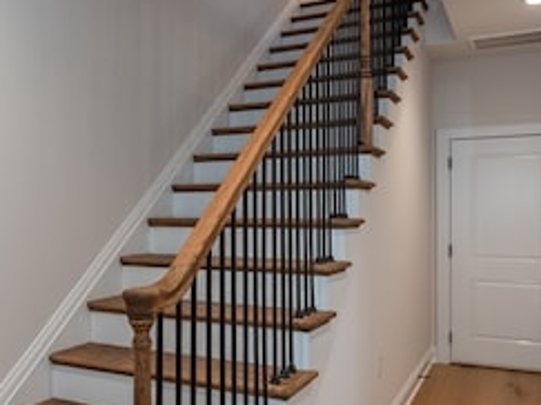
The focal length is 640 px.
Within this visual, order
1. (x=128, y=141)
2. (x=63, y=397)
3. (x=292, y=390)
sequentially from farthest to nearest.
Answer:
1. (x=128, y=141)
2. (x=63, y=397)
3. (x=292, y=390)

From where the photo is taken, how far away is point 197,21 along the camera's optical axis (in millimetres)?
3545

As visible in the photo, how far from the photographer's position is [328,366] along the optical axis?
2460 millimetres

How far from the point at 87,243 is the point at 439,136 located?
3.61 metres

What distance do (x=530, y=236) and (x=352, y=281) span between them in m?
2.95

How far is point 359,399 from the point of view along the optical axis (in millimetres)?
2985

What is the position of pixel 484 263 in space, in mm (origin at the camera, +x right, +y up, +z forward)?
(1665, -512, 5387)

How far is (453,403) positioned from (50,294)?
2.98m

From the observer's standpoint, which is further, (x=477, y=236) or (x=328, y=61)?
(x=477, y=236)

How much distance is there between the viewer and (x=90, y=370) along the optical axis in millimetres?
2300

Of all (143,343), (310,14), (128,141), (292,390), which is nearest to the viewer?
(143,343)

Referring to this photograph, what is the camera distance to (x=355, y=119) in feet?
10.5

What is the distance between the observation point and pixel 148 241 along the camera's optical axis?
9.91ft

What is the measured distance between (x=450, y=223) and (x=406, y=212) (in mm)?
1395

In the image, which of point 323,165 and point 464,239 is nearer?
point 323,165

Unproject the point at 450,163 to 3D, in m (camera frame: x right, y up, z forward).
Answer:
(1.41, 0.29, 5.47)

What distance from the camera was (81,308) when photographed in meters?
2.57

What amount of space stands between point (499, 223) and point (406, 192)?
1.52 meters

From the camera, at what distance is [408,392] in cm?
434

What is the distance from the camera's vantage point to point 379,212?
11.1 ft

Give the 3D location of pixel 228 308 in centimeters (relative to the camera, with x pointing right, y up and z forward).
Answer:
(-18, -43, 255)

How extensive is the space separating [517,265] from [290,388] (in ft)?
12.4

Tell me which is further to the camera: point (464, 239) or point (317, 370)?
point (464, 239)
